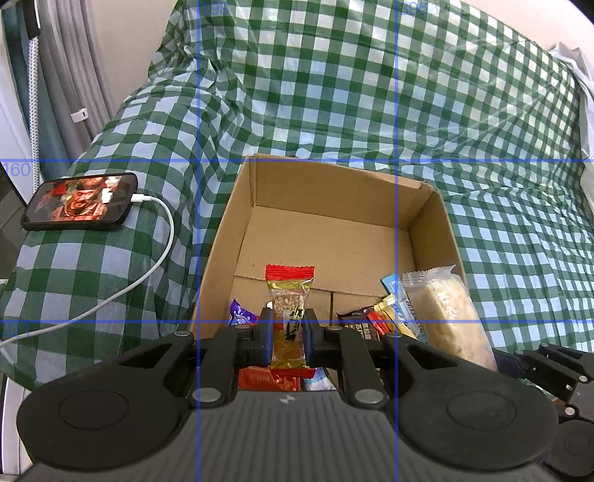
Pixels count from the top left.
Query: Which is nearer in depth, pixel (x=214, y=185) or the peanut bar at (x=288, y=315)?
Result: the peanut bar at (x=288, y=315)
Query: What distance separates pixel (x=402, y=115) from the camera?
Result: 558 millimeters
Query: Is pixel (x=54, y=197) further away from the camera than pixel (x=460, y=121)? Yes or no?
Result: no
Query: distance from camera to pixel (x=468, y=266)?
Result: 434 millimeters
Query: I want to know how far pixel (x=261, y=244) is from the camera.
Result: 396 millimeters
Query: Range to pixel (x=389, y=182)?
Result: 363 millimeters
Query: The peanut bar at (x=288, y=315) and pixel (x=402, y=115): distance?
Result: 603 millimeters
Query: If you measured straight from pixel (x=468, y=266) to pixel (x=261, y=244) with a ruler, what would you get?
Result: 377 millimeters
